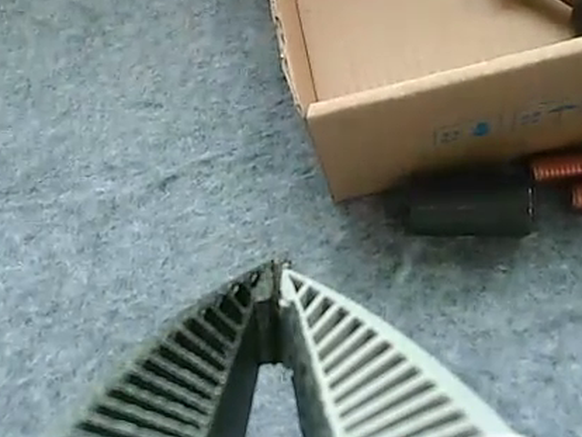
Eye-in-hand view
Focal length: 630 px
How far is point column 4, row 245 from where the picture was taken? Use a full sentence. Measured from the camera, point column 4, row 245 is 22.9 centimeters away.
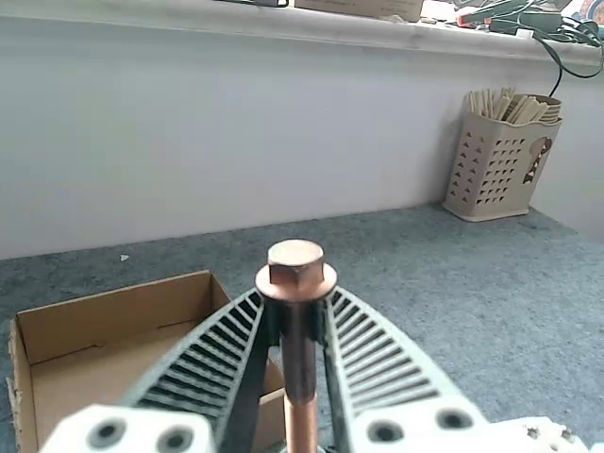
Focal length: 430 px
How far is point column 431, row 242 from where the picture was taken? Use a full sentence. Measured from the camera, point column 431, row 242 is 59.3 centimeters away.
